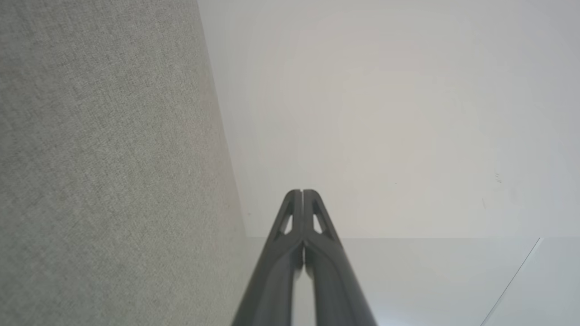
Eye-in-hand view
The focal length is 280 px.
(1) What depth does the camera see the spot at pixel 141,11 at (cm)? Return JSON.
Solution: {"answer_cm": 21.4}
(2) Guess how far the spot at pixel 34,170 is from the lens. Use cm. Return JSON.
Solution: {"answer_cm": 13.7}
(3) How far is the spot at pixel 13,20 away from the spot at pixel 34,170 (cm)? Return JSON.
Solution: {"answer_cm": 7.1}
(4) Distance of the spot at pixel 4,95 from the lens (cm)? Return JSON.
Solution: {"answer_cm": 12.3}
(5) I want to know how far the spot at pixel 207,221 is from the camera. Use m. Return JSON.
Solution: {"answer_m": 0.339}
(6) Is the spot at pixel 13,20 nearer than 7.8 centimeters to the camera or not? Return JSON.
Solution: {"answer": false}
